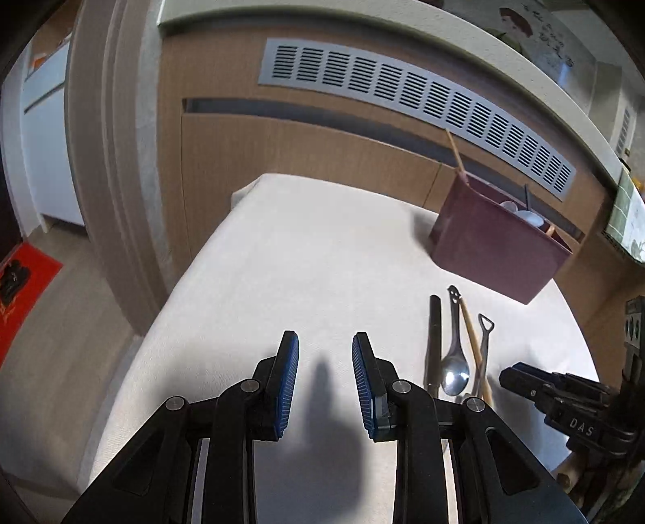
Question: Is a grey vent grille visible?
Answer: yep

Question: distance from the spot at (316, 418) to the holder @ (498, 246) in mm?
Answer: 256 millimeters

